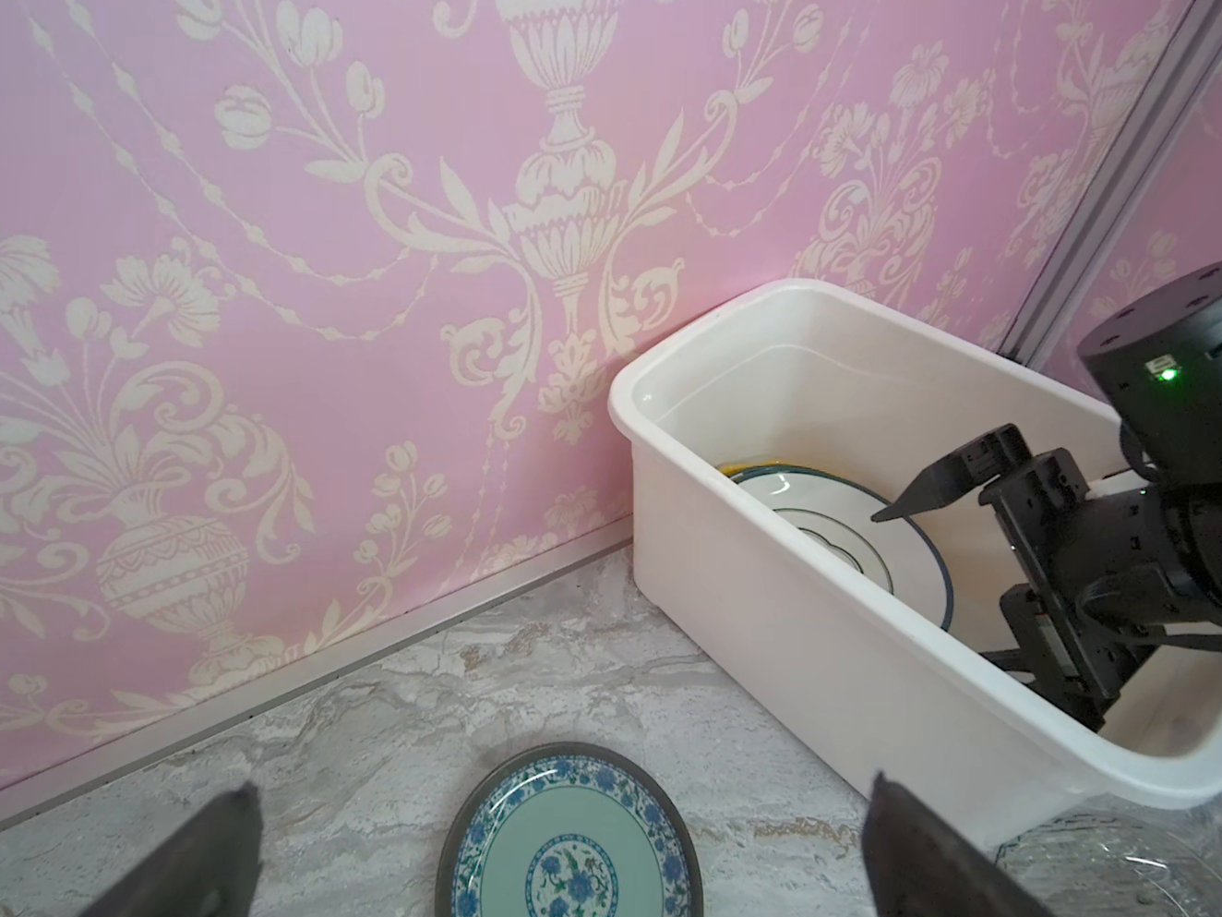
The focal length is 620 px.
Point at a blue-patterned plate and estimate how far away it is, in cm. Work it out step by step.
Pixel: (571, 890)
Opposite edges: (437, 884), (700, 884)
Size in pixels = 700 - 437 = 263 px
Physical size ≈ 15.1 cm
Depth = focal length · physical size / size in pixels = 620 · 15.1 / 263 = 35.6 cm
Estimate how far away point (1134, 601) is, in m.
0.267
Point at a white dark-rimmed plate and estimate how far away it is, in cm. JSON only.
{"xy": [823, 505], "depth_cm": 51.3}
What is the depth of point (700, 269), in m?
0.450
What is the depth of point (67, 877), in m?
0.374
